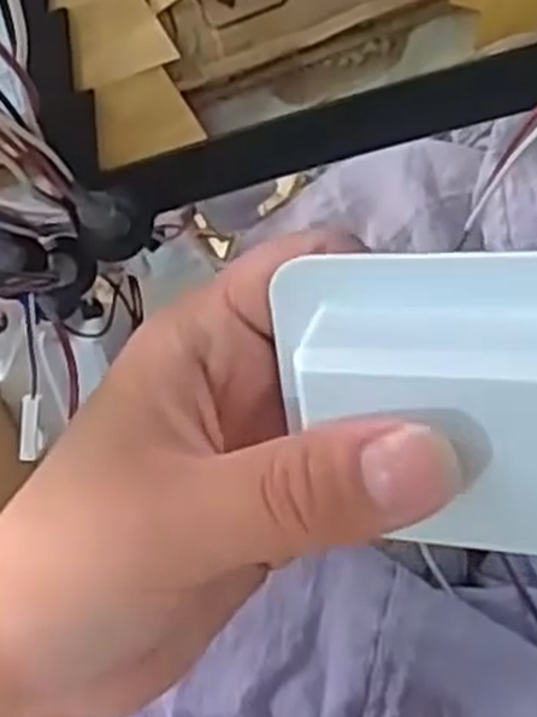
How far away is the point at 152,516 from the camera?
190 millimetres

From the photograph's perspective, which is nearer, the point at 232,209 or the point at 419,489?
the point at 419,489

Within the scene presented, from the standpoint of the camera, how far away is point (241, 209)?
1.907 ft

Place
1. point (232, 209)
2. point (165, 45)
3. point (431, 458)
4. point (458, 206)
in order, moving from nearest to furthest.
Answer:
point (431, 458), point (165, 45), point (458, 206), point (232, 209)

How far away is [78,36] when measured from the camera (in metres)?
0.342

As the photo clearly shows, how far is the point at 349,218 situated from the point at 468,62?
0.409 ft

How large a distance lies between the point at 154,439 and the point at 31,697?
68 millimetres

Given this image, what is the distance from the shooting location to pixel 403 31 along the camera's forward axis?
0.343m

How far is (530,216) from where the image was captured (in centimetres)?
38.7

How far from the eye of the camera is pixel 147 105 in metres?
0.348

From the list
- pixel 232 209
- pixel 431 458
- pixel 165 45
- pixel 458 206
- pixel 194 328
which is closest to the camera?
pixel 431 458

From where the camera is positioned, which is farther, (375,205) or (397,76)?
(375,205)

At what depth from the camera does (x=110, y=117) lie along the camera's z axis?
1.146 ft

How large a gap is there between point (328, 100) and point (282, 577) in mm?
176

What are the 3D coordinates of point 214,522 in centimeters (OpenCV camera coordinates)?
(-1.1, 3.1, 18.9)

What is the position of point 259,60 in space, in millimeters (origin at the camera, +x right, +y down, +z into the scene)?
(-3, -112, 346)

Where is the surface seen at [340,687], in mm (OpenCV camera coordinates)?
(23, 107, 340)

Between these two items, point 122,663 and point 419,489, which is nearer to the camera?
point 419,489

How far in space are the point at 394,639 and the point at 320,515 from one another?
0.587ft

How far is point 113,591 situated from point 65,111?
0.211 m

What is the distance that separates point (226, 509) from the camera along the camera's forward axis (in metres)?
0.188

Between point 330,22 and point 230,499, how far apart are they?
0.217 m

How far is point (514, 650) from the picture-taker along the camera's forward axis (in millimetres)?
352
